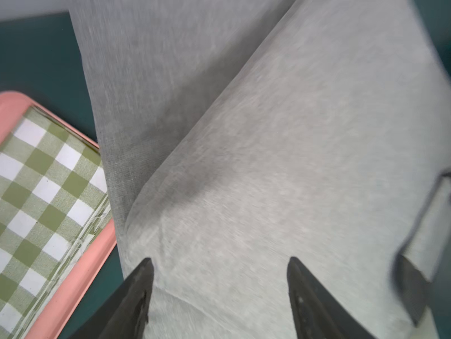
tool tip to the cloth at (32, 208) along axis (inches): 5
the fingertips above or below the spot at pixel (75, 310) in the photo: above
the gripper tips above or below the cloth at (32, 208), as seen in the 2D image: below
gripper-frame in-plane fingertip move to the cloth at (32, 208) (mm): left by 234, then down by 63
